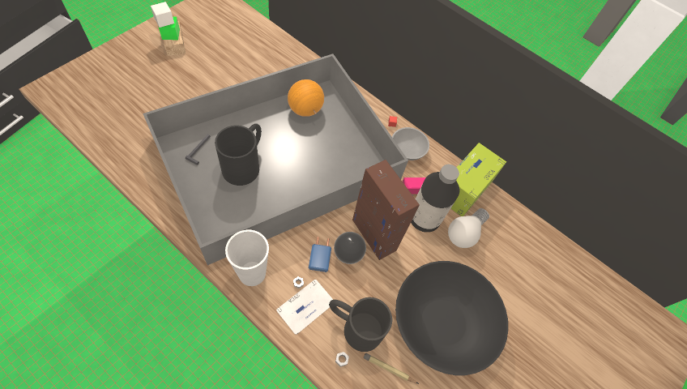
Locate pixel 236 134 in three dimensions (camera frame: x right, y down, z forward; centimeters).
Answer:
(-19.9, -11.0, 85.3)

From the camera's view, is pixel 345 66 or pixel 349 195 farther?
pixel 345 66

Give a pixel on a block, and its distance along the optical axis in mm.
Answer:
(170, 31), 993 mm

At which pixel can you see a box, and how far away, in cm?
(383, 209), 71.9 cm

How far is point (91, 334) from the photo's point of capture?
4.697 feet

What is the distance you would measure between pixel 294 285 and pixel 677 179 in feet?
2.417

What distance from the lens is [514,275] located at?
845 millimetres

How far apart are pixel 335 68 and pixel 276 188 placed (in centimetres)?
29.7

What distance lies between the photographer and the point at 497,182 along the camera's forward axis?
1.201m

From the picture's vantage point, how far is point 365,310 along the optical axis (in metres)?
0.766

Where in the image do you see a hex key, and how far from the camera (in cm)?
(196, 150), 90.1 cm

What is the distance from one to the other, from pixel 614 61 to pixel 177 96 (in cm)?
141.5

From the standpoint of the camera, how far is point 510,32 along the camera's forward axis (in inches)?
92.21

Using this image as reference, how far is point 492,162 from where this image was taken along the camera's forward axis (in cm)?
87.5

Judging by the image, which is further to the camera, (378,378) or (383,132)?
(383,132)

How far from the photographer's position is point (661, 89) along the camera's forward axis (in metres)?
2.239

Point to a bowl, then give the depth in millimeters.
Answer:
(411,143), 969 millimeters

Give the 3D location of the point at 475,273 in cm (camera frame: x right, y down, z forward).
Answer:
(22.6, 13.5, 78.7)

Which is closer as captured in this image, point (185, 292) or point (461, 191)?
point (461, 191)

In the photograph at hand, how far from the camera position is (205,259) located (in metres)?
0.775

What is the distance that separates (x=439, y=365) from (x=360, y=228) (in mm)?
270
